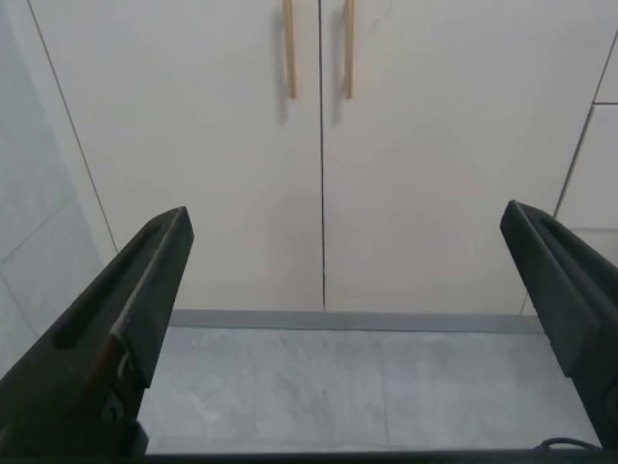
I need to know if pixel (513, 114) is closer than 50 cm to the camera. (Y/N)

N.

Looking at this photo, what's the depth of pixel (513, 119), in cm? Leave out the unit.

64.3

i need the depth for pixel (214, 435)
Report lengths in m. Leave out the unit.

0.810

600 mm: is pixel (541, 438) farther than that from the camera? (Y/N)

Y.

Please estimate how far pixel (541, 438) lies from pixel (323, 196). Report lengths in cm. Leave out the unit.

62.4

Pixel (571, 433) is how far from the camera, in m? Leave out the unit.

0.791

